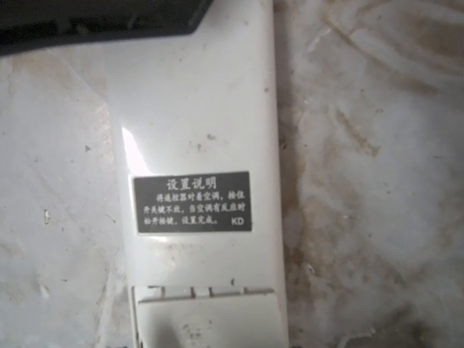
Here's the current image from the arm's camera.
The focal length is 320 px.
1. Tell me how wide the black label at x=192, y=202 is. Answer in mm.
17 millimeters
2. What is the real-world size of the black label at x=192, y=202 at its longest? Answer in mm.
37 millimeters
3. Tell me the distance between the camera and the battery cover at x=208, y=345. Answer in mm.
102 millimeters
